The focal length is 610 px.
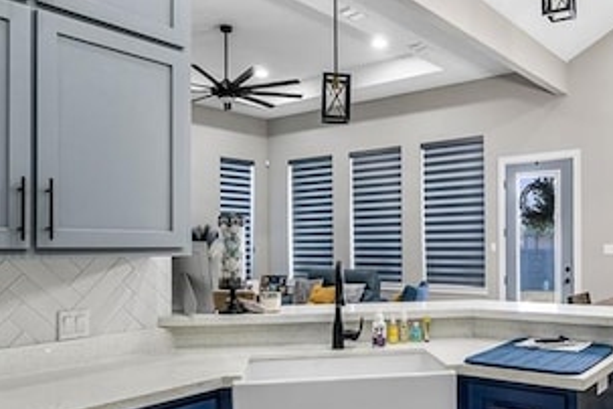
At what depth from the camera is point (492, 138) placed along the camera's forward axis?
272 inches

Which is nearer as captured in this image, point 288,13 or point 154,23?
point 154,23

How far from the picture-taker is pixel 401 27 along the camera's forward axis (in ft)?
18.2

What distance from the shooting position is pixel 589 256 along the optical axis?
240 inches

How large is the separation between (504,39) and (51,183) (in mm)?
4377

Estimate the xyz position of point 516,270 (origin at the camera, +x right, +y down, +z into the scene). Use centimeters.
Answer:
(240, 74, 664)

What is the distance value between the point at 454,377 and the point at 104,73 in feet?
5.14

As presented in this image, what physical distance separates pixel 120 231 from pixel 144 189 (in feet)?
0.59

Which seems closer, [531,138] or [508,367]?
[508,367]

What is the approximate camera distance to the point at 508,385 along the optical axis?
198cm

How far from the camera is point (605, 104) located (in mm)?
6091

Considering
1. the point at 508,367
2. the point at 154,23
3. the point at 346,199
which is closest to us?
the point at 508,367

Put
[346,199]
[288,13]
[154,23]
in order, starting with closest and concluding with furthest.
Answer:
[154,23], [288,13], [346,199]

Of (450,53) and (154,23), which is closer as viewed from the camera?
(154,23)

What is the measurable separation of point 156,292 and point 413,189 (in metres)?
5.24

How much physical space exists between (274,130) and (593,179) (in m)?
4.66

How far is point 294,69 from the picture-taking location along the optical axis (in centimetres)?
729

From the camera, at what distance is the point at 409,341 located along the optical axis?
8.65ft

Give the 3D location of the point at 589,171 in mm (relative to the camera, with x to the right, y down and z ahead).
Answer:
(2983, -360, 6131)

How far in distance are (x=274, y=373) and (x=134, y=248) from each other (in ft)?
2.38

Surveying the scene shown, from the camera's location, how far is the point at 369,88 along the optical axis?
7.45 m

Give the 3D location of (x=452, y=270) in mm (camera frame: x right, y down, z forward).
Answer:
(1781, 795, 7203)

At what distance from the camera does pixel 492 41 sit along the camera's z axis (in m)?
5.14
